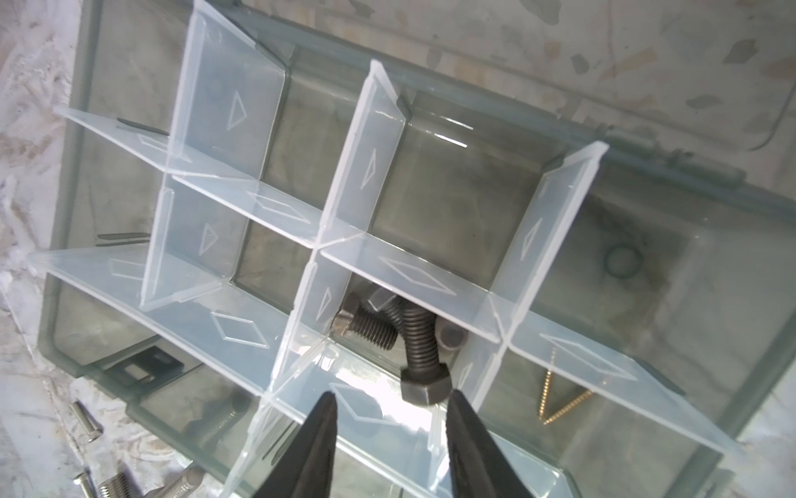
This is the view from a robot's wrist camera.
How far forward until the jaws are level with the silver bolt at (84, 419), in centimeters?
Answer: 8.9 cm
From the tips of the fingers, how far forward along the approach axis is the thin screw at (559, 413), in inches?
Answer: 1.1 in
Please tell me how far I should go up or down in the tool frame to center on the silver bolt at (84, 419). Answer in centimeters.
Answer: 13.7 cm down
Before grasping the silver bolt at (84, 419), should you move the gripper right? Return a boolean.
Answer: false
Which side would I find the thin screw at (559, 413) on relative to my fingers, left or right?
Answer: right
